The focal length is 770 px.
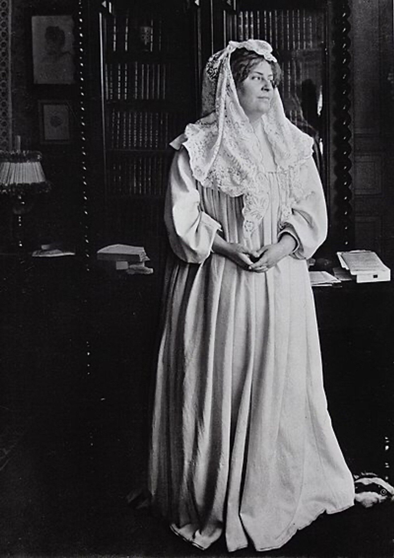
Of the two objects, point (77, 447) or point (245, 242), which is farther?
point (77, 447)

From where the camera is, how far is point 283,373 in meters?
2.05

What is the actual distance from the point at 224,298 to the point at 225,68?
0.59m

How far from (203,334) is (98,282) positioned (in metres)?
0.53

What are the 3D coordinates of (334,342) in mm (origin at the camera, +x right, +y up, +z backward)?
(399, -184, -2217)

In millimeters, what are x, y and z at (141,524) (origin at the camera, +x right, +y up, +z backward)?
(-157, -697, -2180)

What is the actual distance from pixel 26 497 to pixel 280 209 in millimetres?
1150

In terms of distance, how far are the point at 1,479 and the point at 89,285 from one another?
0.65 metres

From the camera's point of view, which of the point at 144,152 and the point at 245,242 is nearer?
the point at 245,242

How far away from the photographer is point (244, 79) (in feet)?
6.45

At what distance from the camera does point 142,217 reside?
2352 millimetres

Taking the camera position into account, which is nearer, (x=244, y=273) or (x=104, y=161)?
(x=244, y=273)

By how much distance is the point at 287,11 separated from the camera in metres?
2.32

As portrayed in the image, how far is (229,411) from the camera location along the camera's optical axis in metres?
2.02

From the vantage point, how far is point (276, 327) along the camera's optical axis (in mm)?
2039

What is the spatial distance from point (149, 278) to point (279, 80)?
0.67 meters

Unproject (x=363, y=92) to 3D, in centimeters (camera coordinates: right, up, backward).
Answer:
(50, 56, -229)

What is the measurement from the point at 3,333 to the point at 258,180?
961mm

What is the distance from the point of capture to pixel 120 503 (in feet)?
7.38

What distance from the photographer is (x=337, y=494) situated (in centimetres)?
218

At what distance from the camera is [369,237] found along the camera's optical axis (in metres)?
2.30
